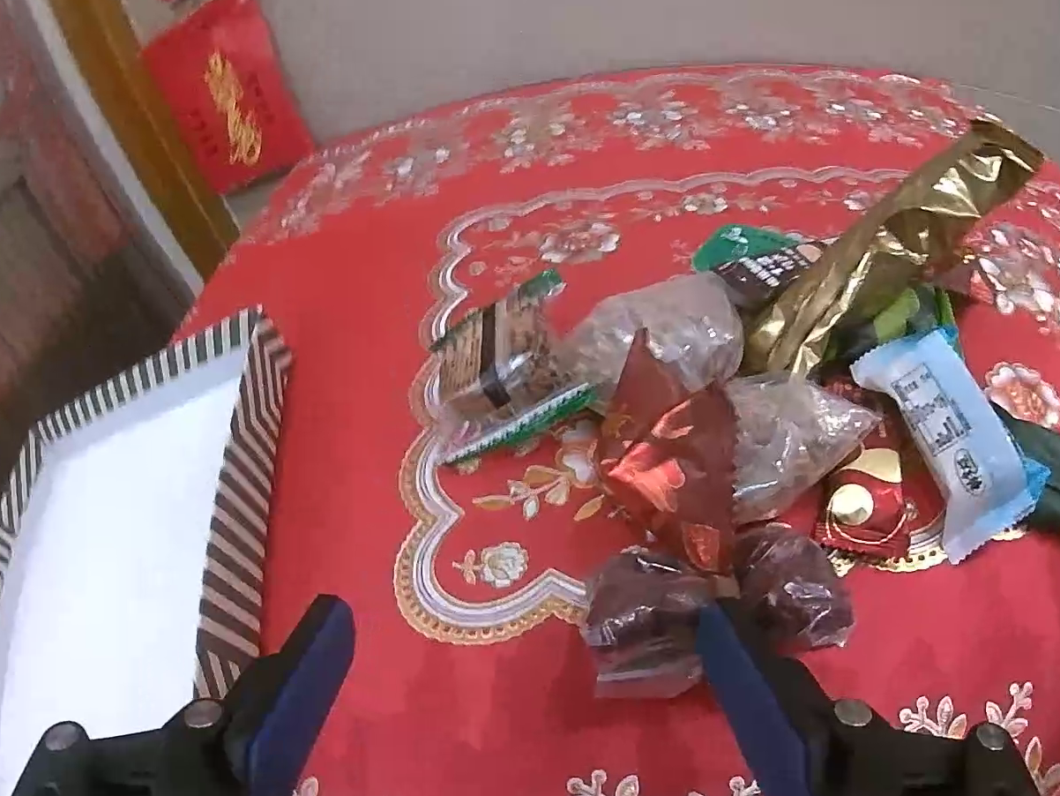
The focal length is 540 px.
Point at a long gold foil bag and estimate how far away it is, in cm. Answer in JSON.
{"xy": [913, 231], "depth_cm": 15.6}
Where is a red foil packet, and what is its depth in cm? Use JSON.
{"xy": [668, 442], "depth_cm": 13.7}
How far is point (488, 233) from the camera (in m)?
0.31
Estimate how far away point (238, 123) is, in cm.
50.6
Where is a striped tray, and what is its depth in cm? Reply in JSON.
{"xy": [232, 585], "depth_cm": 17.2}
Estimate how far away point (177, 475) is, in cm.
24.5
